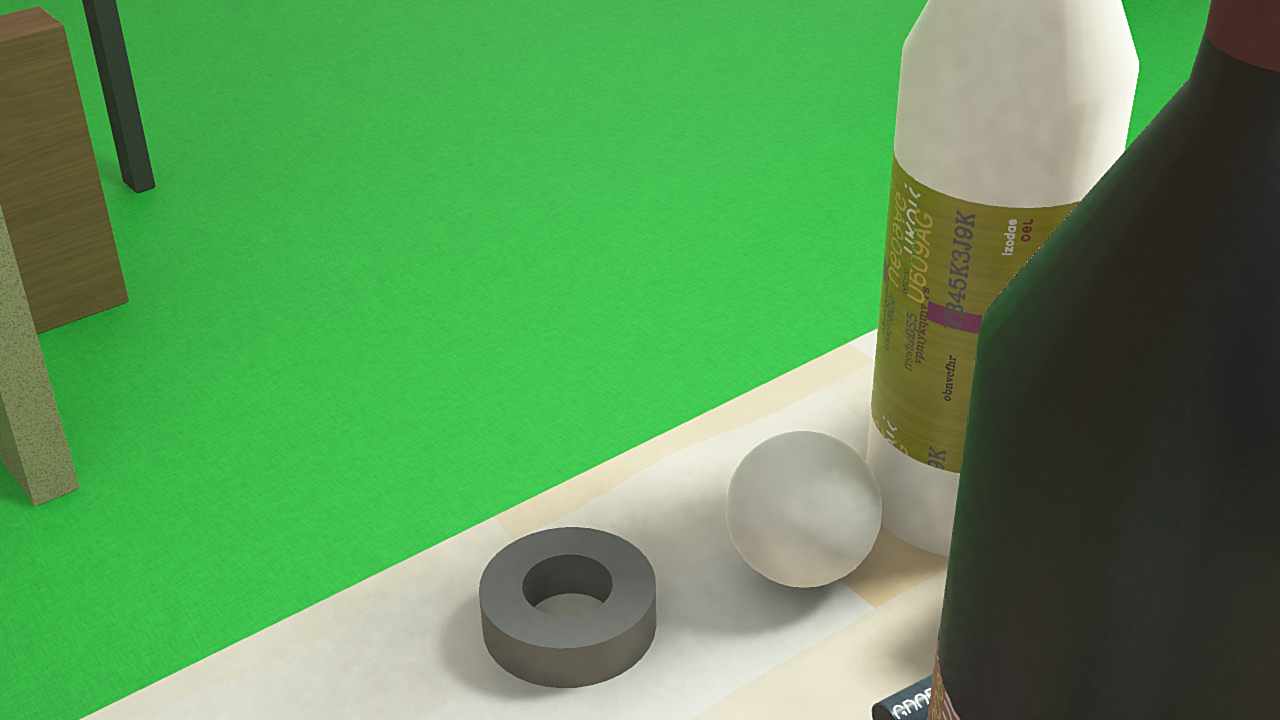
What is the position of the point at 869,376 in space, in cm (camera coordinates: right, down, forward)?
(10.1, 0.7, 68.2)

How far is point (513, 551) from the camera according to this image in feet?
1.842

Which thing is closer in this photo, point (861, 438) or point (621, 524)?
point (621, 524)

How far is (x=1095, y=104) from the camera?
19.00 inches

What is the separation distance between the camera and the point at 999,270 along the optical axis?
0.512 meters

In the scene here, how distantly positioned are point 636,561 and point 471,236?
196.0 centimetres

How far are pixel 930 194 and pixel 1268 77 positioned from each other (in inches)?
10.86

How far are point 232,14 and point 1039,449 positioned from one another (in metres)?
3.232

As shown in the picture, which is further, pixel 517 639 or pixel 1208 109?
pixel 517 639

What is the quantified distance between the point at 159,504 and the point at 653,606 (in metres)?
1.522

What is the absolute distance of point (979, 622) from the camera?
0.297 m

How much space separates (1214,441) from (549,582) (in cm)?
35.0

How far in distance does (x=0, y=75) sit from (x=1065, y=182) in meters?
1.871

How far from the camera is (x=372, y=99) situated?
2.911 meters

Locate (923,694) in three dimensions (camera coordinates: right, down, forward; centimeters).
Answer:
(9.3, 11.0, 50.8)

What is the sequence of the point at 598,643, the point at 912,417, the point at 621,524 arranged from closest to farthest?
1. the point at 598,643
2. the point at 912,417
3. the point at 621,524

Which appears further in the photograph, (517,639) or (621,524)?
(621,524)

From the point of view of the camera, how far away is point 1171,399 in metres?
0.247

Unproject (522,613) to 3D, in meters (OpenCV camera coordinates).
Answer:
(-0.041, 0.087, 0.535)

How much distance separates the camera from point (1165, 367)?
0.248 m

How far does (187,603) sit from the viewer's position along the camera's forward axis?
5.863 feet

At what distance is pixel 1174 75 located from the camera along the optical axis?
295.1 cm

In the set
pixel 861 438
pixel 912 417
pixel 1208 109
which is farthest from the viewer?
pixel 861 438
